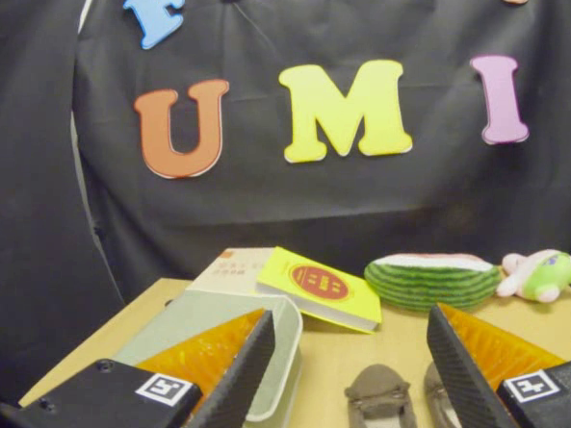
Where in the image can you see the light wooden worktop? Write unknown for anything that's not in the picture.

<339, 373>

